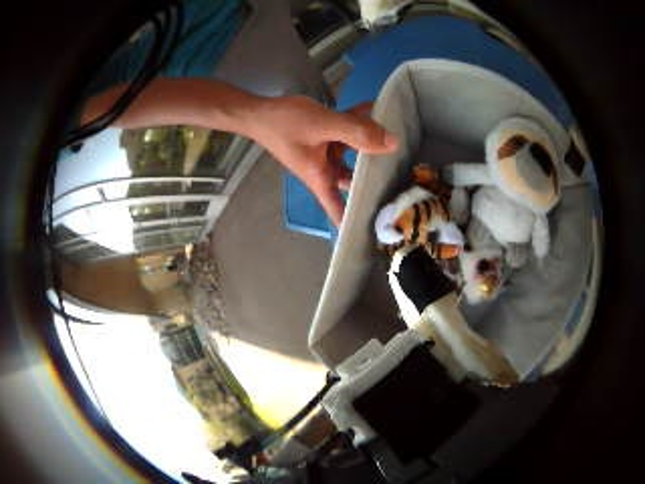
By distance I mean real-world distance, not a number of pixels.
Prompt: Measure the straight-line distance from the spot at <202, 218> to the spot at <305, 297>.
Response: ~2.890 metres

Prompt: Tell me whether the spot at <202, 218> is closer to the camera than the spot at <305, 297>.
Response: nope

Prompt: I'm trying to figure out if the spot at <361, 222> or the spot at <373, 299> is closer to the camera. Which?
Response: the spot at <361, 222>

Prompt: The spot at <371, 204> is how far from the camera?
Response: ~0.144 metres

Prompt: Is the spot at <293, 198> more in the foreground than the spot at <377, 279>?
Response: nope

